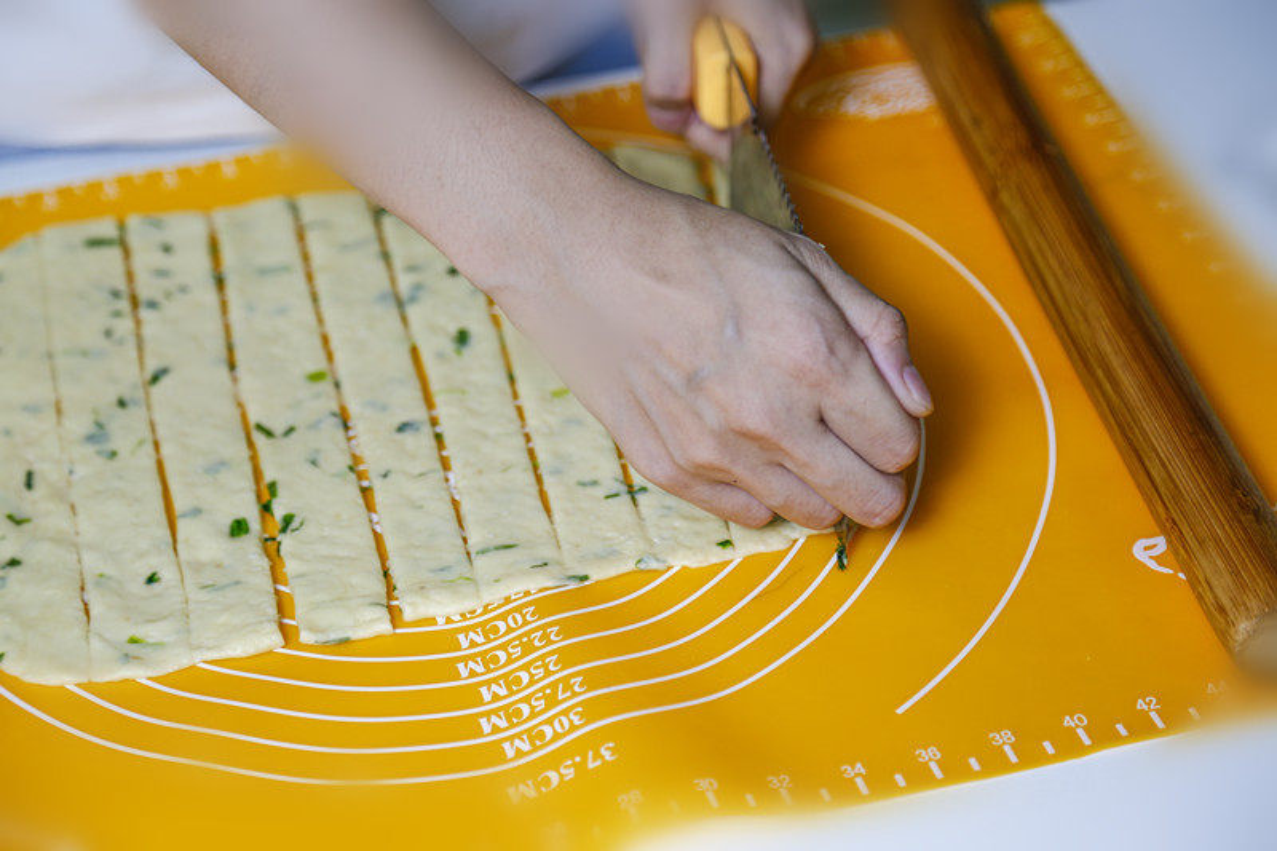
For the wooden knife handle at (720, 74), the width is 2.2cm.
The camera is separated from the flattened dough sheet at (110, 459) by 62.1cm.
